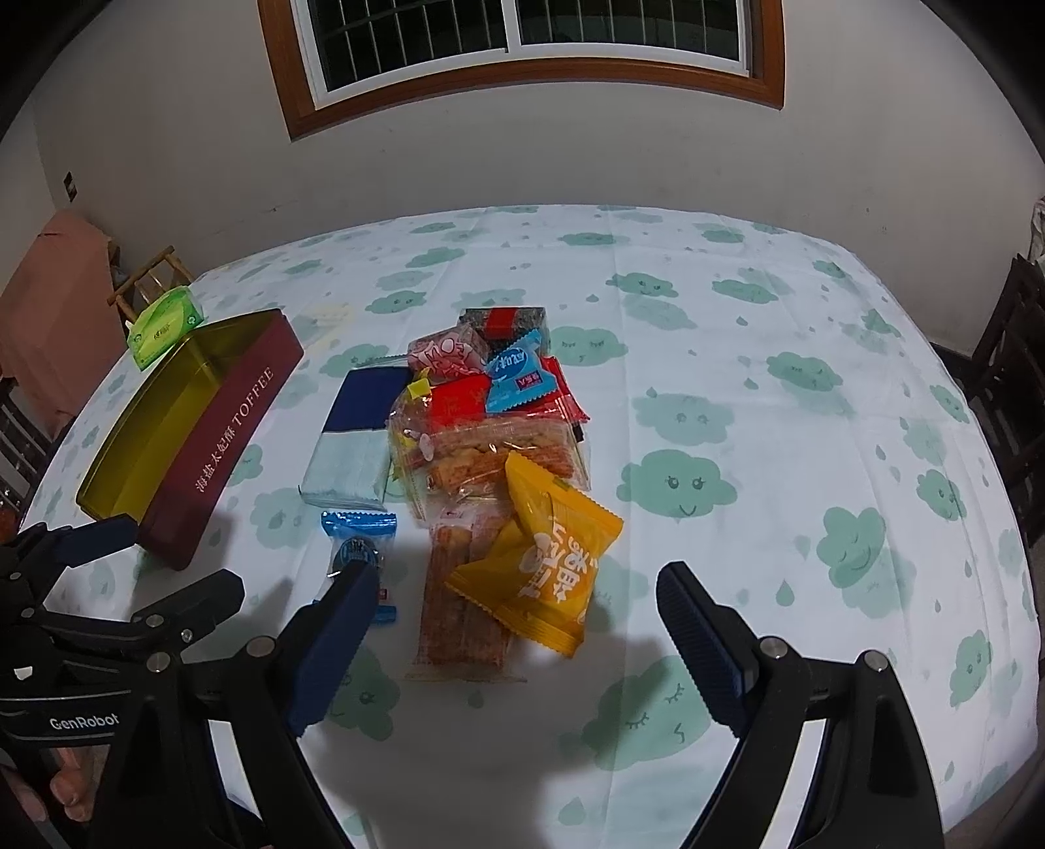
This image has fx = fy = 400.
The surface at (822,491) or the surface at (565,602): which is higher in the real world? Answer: The surface at (565,602)
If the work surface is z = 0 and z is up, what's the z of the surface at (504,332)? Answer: ~3.1 centimetres
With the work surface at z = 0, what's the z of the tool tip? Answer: ~6.2 centimetres
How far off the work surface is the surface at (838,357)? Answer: ~0.0 centimetres
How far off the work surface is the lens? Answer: ~18.6 centimetres
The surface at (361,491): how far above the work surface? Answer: ~1.5 centimetres
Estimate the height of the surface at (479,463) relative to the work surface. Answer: ~2.6 centimetres
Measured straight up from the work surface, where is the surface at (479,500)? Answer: ~2.0 centimetres
